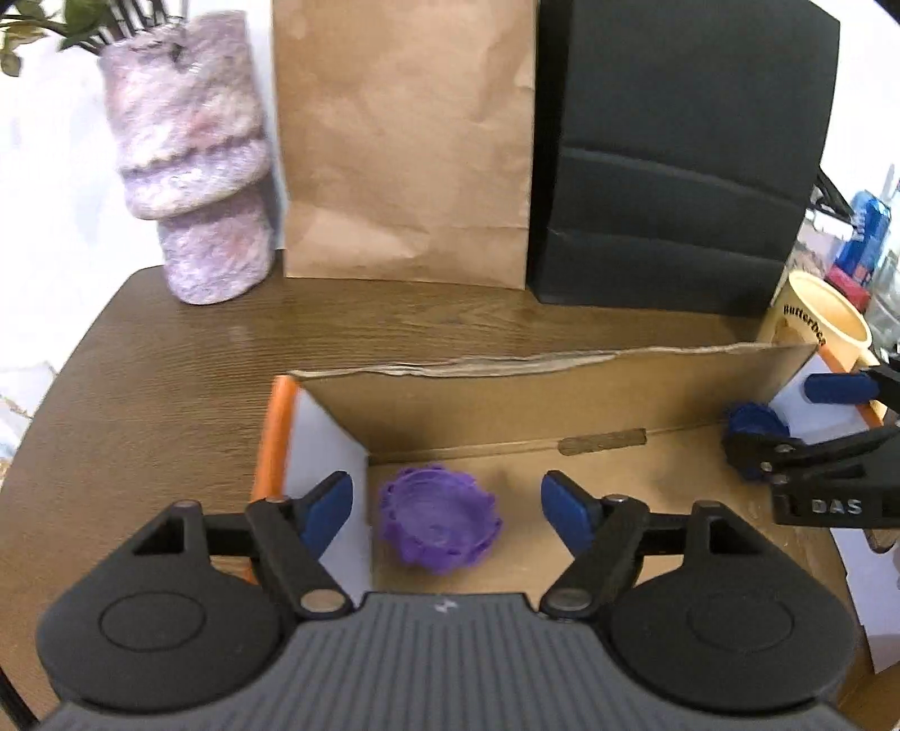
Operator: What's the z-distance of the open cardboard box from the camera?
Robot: 7.7 in
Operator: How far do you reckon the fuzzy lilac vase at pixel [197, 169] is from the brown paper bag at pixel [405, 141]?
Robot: 6.0 in
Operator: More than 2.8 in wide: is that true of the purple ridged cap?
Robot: Nope
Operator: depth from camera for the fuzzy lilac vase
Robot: 9.0 in
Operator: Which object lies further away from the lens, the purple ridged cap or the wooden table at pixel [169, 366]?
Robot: The wooden table
